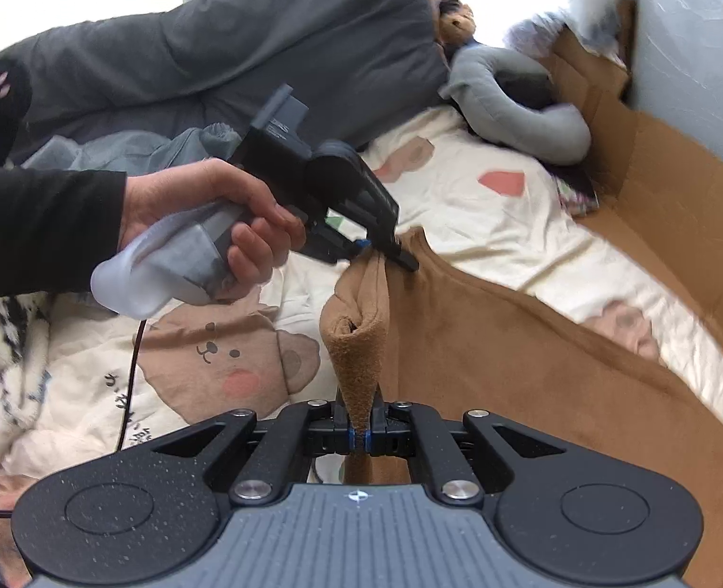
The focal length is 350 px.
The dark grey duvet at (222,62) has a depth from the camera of 480 mm.
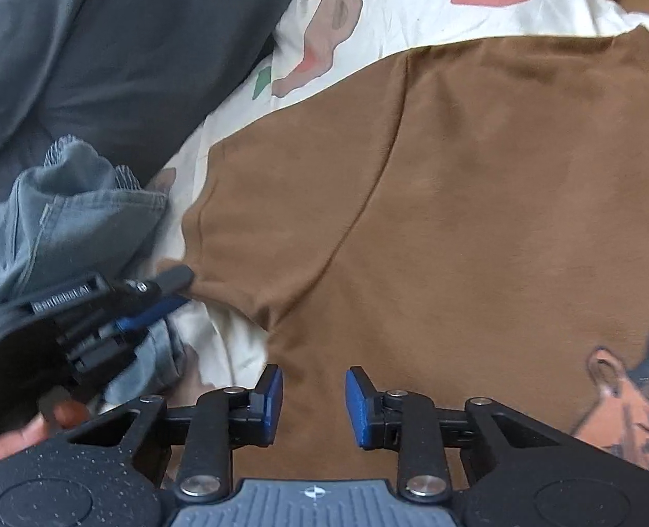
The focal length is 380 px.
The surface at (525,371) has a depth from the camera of 150 mm.
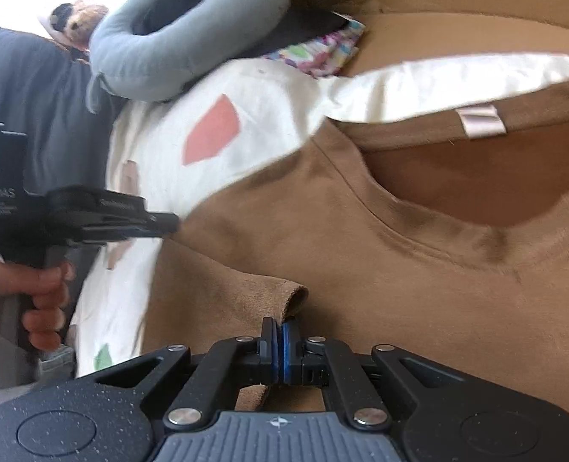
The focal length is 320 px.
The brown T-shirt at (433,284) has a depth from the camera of 139 mm.
